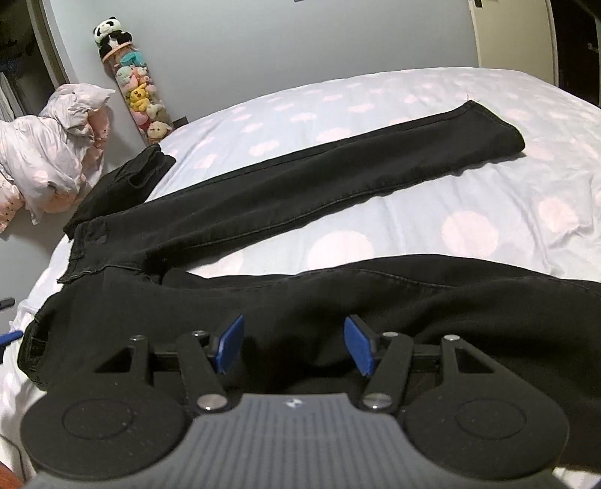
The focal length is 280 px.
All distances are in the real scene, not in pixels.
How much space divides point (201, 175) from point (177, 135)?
2.018 feet

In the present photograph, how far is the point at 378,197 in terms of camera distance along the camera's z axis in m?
0.329

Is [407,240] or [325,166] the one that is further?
[325,166]

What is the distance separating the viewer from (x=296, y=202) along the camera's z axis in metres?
0.352

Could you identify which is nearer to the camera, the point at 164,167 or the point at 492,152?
the point at 492,152

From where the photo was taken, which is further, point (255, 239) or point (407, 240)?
point (255, 239)

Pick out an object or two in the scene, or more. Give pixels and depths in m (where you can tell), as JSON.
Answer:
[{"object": "crumpled pink-white quilt", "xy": [49, 157]}, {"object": "grey wall", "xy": [301, 44], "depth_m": 1.403}, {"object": "folded black garment", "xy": [128, 180], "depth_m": 0.505}]

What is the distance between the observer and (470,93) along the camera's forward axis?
1.730 feet

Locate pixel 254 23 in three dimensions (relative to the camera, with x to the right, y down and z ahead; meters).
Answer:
(-0.276, -1.453, 1.319)

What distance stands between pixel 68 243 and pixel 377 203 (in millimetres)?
771

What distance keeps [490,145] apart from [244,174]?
394mm

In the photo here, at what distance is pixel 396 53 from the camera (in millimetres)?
1344

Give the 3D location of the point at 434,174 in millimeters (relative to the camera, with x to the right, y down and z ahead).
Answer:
(180, -105, 332)

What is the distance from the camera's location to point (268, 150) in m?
0.521

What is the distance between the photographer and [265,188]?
14.64 inches

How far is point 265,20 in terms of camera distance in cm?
129.9

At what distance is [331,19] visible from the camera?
1.263 metres

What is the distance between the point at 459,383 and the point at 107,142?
6.909 ft
